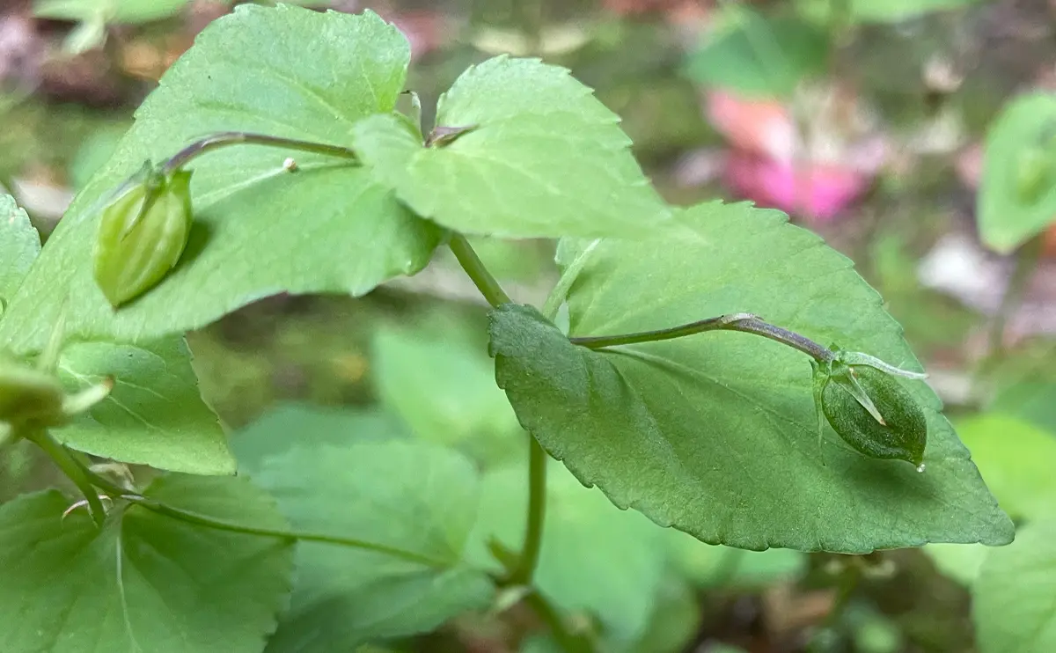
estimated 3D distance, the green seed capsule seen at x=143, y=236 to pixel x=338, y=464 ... 1.8 in
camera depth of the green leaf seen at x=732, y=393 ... 3.0 in
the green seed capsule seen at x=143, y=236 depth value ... 2.5 in
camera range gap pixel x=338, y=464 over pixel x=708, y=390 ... 1.2 in
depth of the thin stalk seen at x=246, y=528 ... 3.1 in
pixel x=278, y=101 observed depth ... 2.9 in
